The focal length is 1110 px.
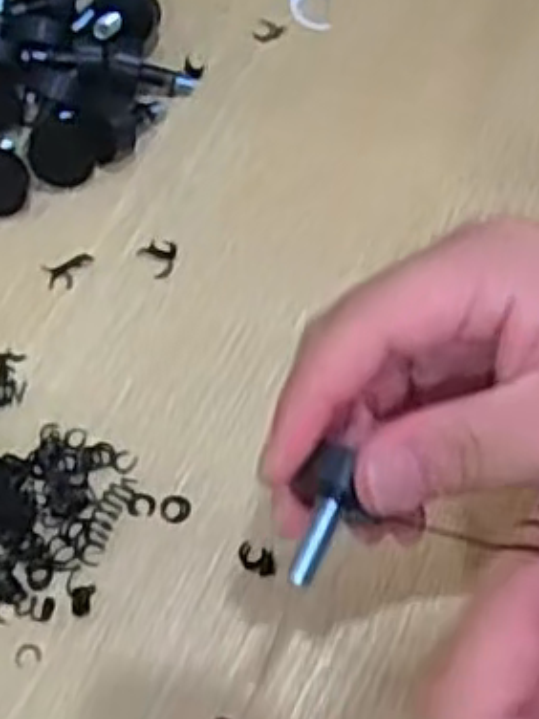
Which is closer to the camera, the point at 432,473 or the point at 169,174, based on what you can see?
the point at 432,473

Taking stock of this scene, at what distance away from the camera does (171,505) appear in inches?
14.75

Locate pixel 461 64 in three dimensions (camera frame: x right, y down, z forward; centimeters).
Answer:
(7.9, -12.1, 45.9)

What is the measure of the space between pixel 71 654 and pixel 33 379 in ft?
0.34

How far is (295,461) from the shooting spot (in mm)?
262

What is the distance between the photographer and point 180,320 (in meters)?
0.41

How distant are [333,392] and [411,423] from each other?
0.02 meters

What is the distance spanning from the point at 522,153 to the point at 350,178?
0.07m

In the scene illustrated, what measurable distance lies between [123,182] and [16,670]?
19.3cm

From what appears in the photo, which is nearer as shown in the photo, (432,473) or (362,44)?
(432,473)

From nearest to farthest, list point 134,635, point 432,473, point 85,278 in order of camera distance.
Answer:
point 432,473, point 134,635, point 85,278

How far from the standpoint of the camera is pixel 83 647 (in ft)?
1.16

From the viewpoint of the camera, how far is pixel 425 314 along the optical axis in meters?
0.26

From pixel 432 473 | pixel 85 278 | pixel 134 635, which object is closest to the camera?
pixel 432 473

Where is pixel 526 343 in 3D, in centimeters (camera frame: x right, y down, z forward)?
(6.2, -0.4, 26.6)

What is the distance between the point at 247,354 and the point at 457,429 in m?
0.16

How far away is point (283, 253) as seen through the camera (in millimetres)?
421

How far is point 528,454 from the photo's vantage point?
0.26 m

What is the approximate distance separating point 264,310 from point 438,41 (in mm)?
145

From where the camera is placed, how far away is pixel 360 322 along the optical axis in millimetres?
260

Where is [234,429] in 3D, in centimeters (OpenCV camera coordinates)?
(-1.2, 2.4, 38.6)

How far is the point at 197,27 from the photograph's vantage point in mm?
482
